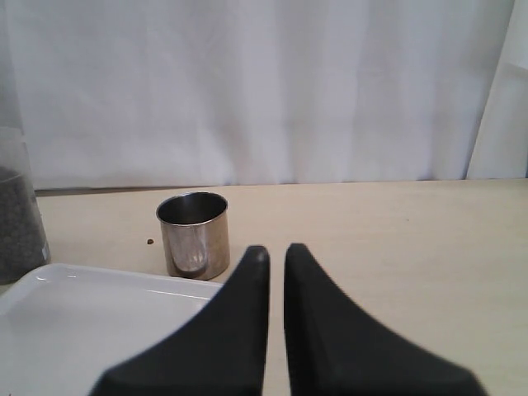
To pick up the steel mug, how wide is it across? 7.6 cm
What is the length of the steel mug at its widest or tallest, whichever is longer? 10.9 cm
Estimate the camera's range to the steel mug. 45.0 cm
